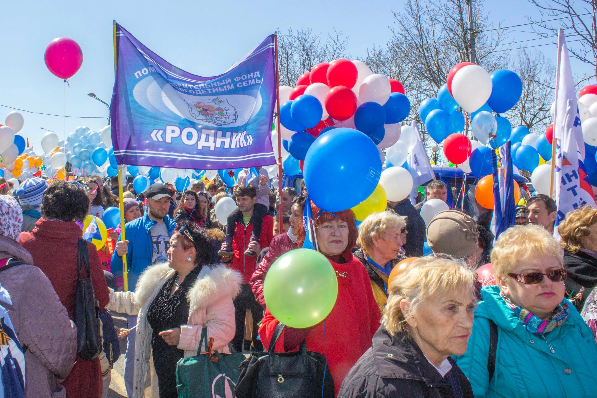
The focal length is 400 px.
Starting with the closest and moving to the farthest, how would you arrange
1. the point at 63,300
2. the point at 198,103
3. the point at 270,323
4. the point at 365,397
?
the point at 365,397 → the point at 270,323 → the point at 63,300 → the point at 198,103

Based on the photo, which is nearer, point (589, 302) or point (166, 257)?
point (589, 302)

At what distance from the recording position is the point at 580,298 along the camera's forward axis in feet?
8.02

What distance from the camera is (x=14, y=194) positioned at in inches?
153

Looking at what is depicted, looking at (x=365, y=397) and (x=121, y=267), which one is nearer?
(x=365, y=397)

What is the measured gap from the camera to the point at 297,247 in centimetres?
331

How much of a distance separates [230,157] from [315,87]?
2.07m

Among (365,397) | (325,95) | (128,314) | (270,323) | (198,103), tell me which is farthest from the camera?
(325,95)

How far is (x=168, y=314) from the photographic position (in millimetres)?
2734

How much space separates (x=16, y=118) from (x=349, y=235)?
46.7 feet

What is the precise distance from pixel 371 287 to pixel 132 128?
260cm

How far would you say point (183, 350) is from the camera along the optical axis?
2777 millimetres

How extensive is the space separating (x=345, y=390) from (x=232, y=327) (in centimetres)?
137

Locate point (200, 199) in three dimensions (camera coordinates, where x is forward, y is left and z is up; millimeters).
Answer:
(6559, 1582, -5)

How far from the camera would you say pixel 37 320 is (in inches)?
81.8

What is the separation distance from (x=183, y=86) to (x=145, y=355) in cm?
247

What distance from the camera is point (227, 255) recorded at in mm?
4922

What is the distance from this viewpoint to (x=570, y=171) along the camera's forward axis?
13.1ft

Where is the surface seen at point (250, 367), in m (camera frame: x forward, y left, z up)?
(1.95, 0.23, -0.81)

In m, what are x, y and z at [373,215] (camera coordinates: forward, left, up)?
(3.04, -0.56, -0.12)

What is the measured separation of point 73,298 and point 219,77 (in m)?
2.41

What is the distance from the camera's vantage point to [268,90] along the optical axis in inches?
161

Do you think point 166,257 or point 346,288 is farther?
point 166,257
